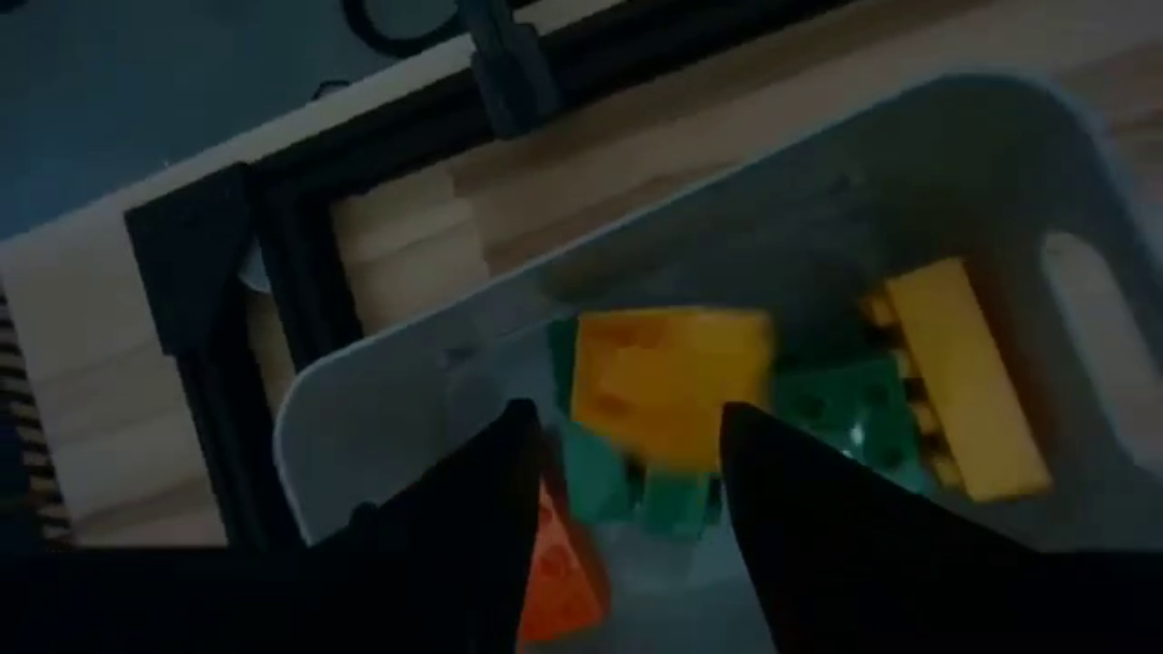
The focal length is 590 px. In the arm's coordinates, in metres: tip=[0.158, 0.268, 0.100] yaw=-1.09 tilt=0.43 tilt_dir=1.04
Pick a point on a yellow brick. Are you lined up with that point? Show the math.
Yellow brick: pixel (664, 380)
Going straight down, the gripper lands at: (664, 408)
Offset right in the image: about 0.001 m
Offset up in the image: about 0.008 m
Image right, in the arm's axes = (cos(yaw), sin(yaw)) = (cos(-1.09), sin(-1.09)) = (0.462, -0.887)
Image up, in the arm's axes = (-sin(yaw), cos(yaw)) = (0.887, 0.462)
Move = offset right * image right + offset up * image up = 0.001 * (0.462, -0.887) + 0.008 * (0.887, 0.462) = (0.008, 0.003) m
Goal = tip + move = (0.158, 0.268) + (0.008, 0.003) = (0.166, 0.271) m
Distance to move = sqrt(0.008^2 + 0.003^2) = 0.009 m
Lined up (within 0.02 m)? 0.009 < 0.02, so yes
